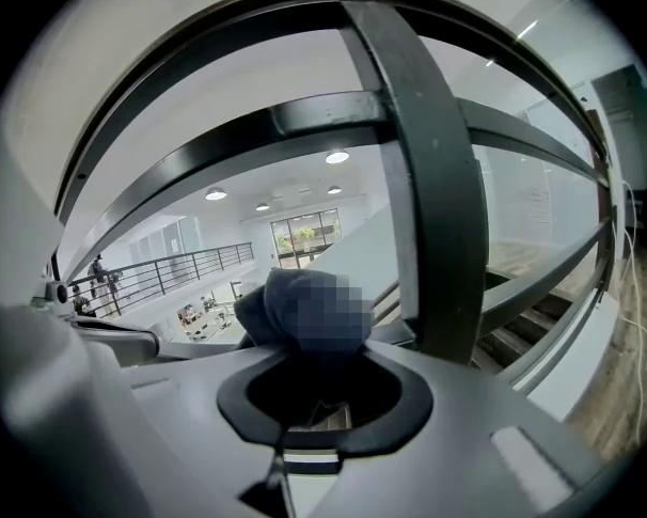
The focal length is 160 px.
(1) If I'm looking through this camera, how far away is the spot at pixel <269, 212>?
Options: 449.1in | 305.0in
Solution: 305.0in
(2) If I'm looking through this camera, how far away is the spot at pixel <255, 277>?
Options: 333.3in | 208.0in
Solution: 333.3in
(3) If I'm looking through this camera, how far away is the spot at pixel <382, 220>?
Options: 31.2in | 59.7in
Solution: 59.7in
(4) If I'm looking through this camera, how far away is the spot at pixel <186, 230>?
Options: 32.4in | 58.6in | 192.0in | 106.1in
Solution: 192.0in
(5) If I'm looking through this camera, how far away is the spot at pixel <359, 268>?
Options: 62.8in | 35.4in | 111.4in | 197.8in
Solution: 62.8in
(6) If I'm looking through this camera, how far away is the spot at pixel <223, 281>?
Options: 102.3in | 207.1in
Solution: 207.1in
